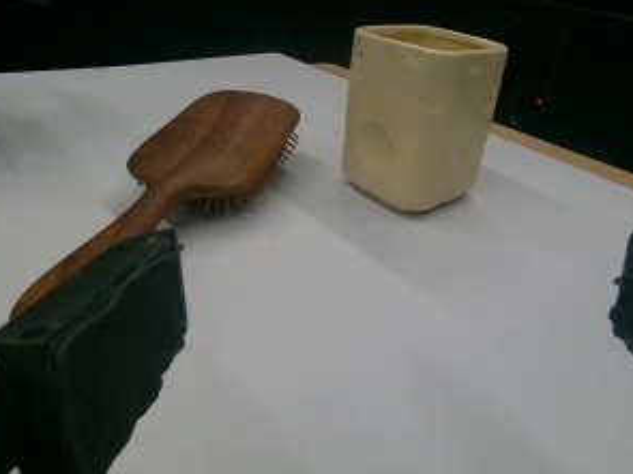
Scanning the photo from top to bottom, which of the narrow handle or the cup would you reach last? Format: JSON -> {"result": "the narrow handle"}
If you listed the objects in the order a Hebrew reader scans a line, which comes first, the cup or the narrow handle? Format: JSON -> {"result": "the cup"}
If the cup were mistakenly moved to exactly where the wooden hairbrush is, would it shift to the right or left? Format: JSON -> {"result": "left"}
